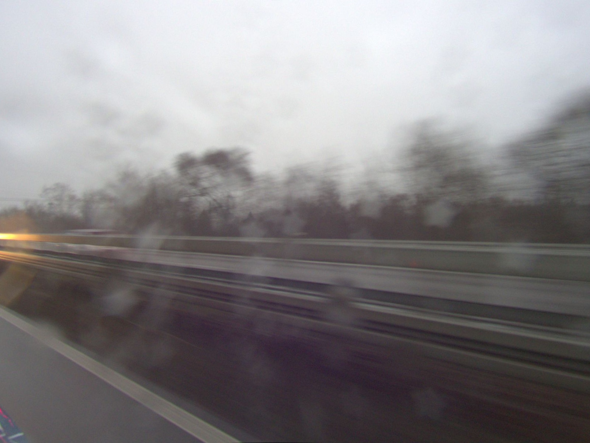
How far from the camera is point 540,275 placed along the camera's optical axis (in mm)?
2581

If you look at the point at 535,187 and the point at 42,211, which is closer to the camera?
the point at 535,187

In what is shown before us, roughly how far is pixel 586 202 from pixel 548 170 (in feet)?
6.80

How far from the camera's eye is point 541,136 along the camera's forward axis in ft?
57.6

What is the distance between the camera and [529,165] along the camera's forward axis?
18.3 m

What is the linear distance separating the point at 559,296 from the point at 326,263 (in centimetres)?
182

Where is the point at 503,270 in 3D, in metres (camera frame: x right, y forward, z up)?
(1.50, 2.73, -0.34)

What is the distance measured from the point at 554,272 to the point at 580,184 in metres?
19.0

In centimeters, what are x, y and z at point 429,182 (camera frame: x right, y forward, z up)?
(832, 2333, 236)

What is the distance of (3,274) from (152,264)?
15.1 feet

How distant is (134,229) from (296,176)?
19342 mm

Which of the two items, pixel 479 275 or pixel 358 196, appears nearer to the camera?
pixel 479 275

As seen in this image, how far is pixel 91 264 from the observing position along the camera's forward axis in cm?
760

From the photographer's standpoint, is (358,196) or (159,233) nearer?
(358,196)

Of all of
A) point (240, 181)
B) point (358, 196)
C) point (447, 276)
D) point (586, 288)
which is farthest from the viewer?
point (240, 181)

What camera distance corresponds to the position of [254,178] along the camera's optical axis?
35.8 m

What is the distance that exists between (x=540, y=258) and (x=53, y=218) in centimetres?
6527

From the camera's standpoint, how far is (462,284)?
2.91m

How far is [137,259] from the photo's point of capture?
14.7m

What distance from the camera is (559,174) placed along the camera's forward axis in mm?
16359

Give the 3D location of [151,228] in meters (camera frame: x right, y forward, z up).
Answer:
(-14.48, 36.47, -0.72)

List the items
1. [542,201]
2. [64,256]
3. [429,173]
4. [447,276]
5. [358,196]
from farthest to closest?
[358,196] → [429,173] → [542,201] → [64,256] → [447,276]

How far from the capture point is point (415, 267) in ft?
10.1
